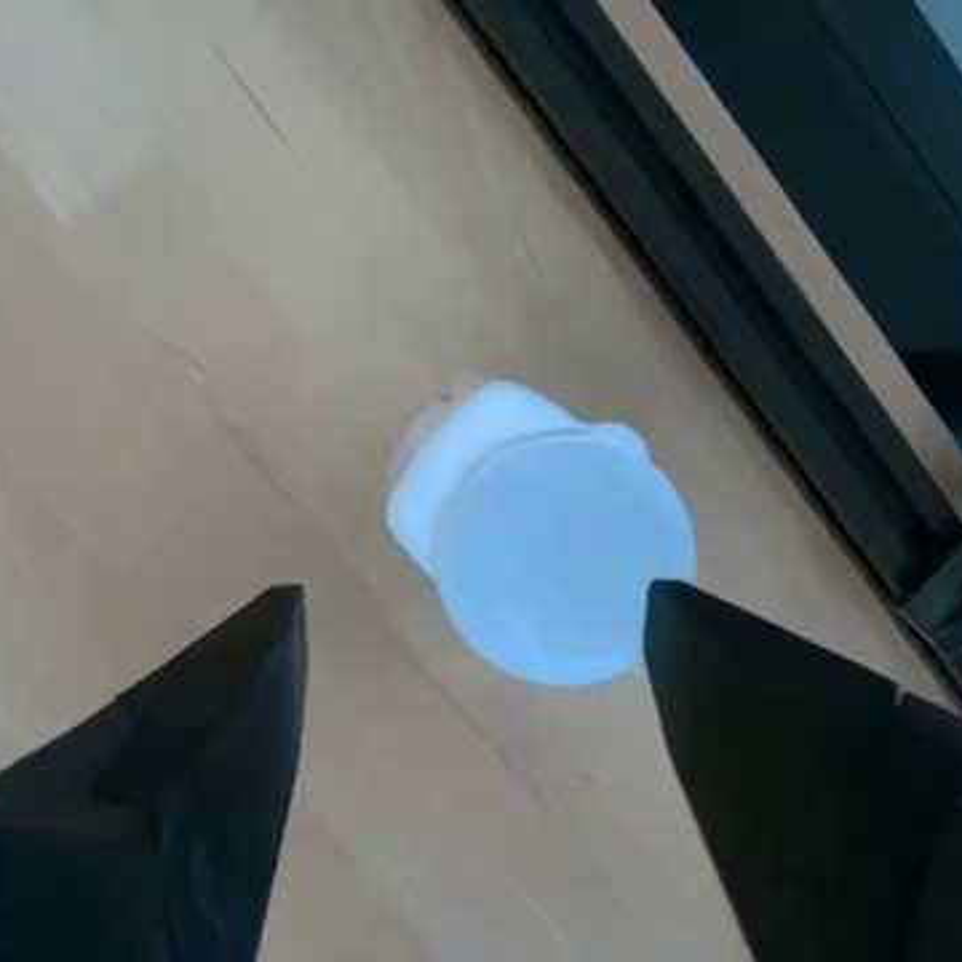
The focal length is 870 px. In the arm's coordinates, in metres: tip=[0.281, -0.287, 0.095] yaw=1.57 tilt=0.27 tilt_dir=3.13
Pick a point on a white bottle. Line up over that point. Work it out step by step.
White bottle: pixel (538, 517)
Going straight down, the gripper lands at: (469, 588)
Error right in the image ≈ 0.010 m
Error up in the image ≈ 0.010 m
Image right, in the arm's axes = (cos(yaw), sin(yaw)) = (cos(1.57), sin(1.57)) = (0.001, 1.000)
Image up, in the arm's axes = (-sin(yaw), cos(yaw)) = (-1.000, 0.001)
Move = error right × image right + error up × image up = 0.010 × (0.001, 1.000) + 0.010 × (-1.000, 0.001) = (-0.010, 0.010) m
New position = tip + move = (0.281, -0.287) + (-0.010, 0.010) = (0.271, -0.277) m
Length of the move = √((-0.010)² + 0.010²) = 0.014 m
Lined up already (within 0.02 m)? 0.014 < 0.02, so yes
